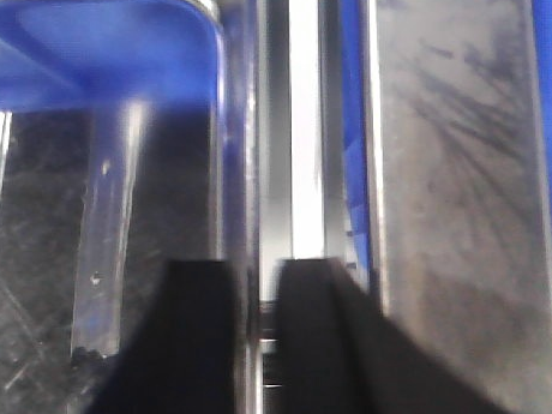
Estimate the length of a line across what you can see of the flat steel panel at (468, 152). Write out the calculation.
True size: about 3.5 cm
Opposite edges: (371, 162), (541, 146)
Size in the image = sqrt((541 - 371)^2 + (162 - 146)^2) = 171 px
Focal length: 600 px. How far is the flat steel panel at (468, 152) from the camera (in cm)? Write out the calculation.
Depth = focal length * true size / size in the image = 600 * 3.5 / 171 = 12.3 cm
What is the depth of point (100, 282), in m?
0.159
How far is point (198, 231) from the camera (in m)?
0.156
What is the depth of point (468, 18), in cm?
12.6
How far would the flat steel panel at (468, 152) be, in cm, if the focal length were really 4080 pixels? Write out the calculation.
Depth = focal length * true size / size in the image = 4080 * 3.5 / 171 = 83.5 cm
